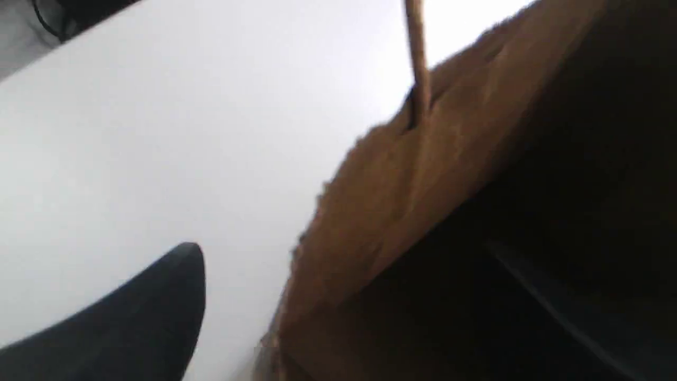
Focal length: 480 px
Q1. depth of the point at (254,295)
A1. around 32.3 centimetres

Q2. i need the depth for the point at (163,198)
A2. around 33.2 centimetres

Q3. What distance separates the point at (372,290) from the camera?
A3. around 32.8 centimetres

